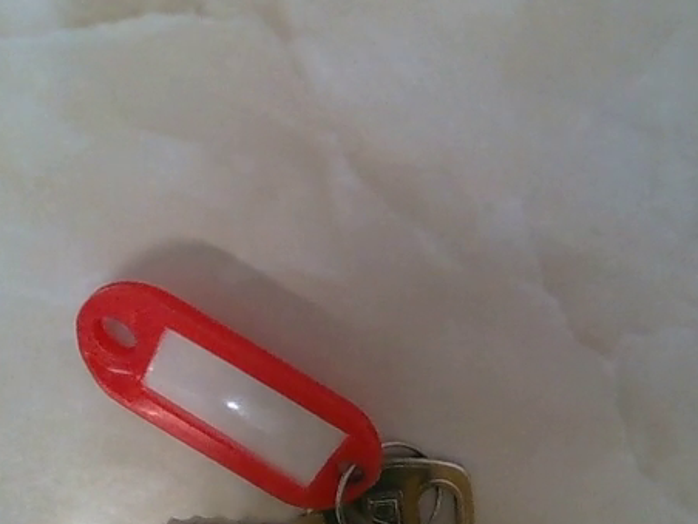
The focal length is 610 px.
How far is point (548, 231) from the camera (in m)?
0.093
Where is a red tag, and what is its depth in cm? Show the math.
Pixel: (201, 382)
Edge pixels: (81, 310), (371, 484)
Size in pixels = sqrt((371 - 81)**2 + (484 - 310)**2) = 338 px
Real size ~ 5.0 cm
Depth = focal length * real size / size in pixels = 610 * 5.0 / 338 = 9.0 cm
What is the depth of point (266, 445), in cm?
9.6
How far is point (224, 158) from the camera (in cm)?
8.9
